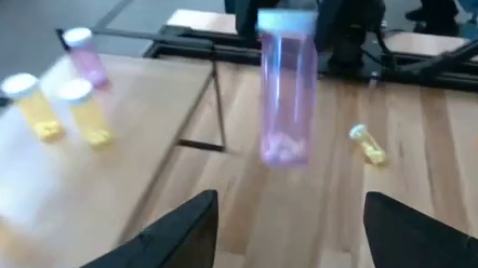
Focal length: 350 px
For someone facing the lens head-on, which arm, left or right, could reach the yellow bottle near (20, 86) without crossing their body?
right

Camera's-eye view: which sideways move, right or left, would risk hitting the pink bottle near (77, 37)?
left

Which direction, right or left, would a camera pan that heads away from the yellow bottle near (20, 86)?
right

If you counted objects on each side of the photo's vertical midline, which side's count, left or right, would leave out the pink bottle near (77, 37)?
right

